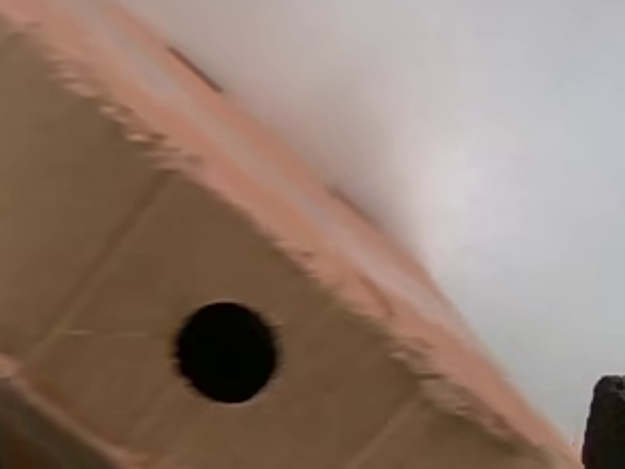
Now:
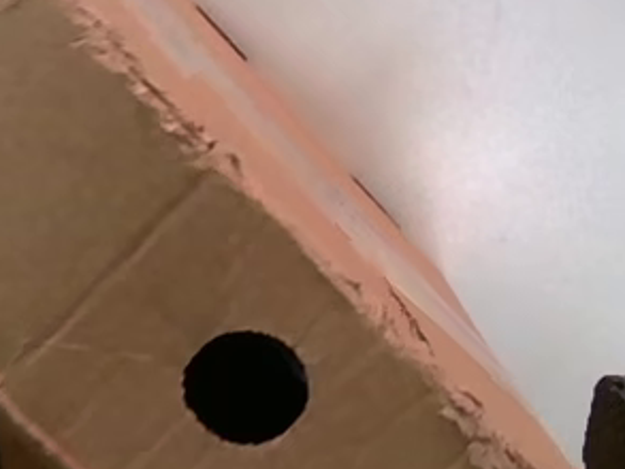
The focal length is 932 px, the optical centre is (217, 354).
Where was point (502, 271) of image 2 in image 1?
[468, 279]
